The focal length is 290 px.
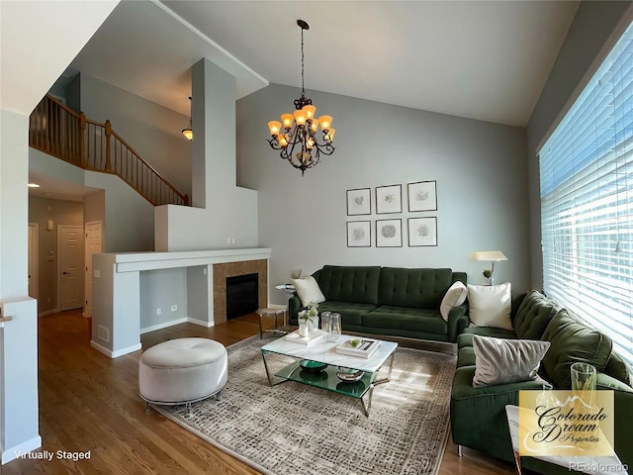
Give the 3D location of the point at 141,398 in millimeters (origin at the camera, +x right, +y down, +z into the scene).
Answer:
(-1554, 1431, 2590)

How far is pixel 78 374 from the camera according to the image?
317 centimetres

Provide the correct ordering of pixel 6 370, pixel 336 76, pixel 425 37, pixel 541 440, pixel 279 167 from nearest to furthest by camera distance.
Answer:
pixel 541 440, pixel 6 370, pixel 425 37, pixel 336 76, pixel 279 167

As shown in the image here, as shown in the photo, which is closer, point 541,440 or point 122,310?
point 541,440

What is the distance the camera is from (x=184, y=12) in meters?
4.02

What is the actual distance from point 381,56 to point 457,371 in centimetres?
338

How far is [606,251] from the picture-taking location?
71.6 inches

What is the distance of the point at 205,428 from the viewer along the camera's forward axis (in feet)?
7.29

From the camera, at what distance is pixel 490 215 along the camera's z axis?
419 centimetres

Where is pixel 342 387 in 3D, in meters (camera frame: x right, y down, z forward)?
(0.22, 1.28, 2.48)

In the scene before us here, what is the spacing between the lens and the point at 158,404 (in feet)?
8.27

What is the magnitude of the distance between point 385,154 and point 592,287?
3408 millimetres

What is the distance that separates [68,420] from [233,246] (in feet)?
11.9

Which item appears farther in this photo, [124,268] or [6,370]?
[124,268]

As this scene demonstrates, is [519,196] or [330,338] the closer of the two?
[330,338]

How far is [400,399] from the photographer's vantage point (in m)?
2.62

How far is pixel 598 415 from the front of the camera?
4.82 ft

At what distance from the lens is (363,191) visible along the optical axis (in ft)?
16.7

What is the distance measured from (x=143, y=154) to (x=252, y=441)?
6688 millimetres

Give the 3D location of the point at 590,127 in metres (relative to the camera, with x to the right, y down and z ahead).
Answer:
(1.86, -0.75, 1.97)

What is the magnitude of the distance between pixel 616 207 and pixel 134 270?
4.74 m

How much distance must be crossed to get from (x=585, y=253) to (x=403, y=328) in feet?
6.84

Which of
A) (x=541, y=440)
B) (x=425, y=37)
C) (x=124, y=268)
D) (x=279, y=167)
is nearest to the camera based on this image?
(x=541, y=440)
